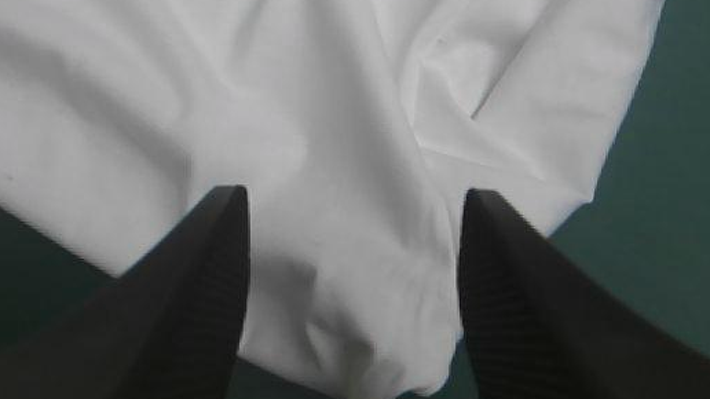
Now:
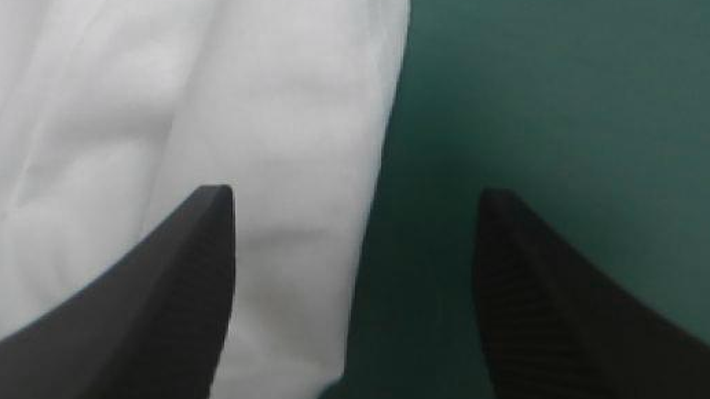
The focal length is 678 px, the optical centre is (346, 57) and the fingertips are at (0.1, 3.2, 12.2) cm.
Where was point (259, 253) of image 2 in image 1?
[560, 119]
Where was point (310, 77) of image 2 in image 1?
[616, 30]
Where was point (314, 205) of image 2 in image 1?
[602, 99]
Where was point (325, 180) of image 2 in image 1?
[611, 86]
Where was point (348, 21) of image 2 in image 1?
[643, 6]
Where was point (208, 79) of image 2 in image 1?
[563, 12]
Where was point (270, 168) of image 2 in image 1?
[583, 71]
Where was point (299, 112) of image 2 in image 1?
[606, 46]
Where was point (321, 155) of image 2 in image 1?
[612, 72]
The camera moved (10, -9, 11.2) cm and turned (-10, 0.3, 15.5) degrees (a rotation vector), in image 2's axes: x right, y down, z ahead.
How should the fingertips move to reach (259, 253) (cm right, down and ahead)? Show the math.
Match in image 1: (560, 119)
Lens distortion: small
With the camera's turn undone = (560, 119) rotated by (10, -0.3, -15.5) degrees = (550, -58)
Shift in y = -58 - 253 = -311 px
Pixels from centre = -58 - 57 = -115 px
Depth = (focal length × move down - pixels from centre × move ahead) / shift = (678 × (-9) - (-115) × 11.2) / (-311) = (-6102 - (-1288)) / (-311) = -4814 / (-311) = 15.5 cm
Right of the camera = (x - centre x) × depth / focal length = (259 - 346) × 15.5 / 678 = -2.0 cm
Down from the camera = (y - centre y) × depth / focal length = (253 - 57) × 15.5 / 678 = 4.5 cm
From the fingertips = (right, down, depth) - fingertips = (-2.0, 4.5, 15.5) - (0.1, 3.2, 12.2) = (-2.1, 1.3, 3.3) cm
Would the fingertips close on that exact spot? no
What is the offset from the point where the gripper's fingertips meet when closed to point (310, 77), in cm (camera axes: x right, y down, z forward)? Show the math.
Match in image 1: (616, 30)
Lens distortion: small
With the camera's turn undone = (616, 30) rotated by (10, -0.3, -15.5) degrees = (587, -163)
Shift in x = 587 - 310 = 277 px
Pixels from centre = 587 - 346 = 241 px
Depth = (focal length × move right - pixels from centre × move ahead) / shift = (678 × 10 - 241 × 11.2) / 277 = (6780 - 2699.2) / 277 = 4080.8 / 277 = 14.7 cm
Right of the camera = (x - centre x) × depth / focal length = (310 - 346) × 14.7 / 678 = -0.8 cm
Down from the camera = (y - centre y) × depth / focal length = (77 - 57) × 14.7 / 678 = 0.4 cm
From the fingertips = (right, down, depth) - fingertips = (-0.8, 0.4, 14.7) - (0.1, 3.2, 12.2) = (-0.9, -2.8, 2.5) cm
Would the fingertips close on that exact spot? no
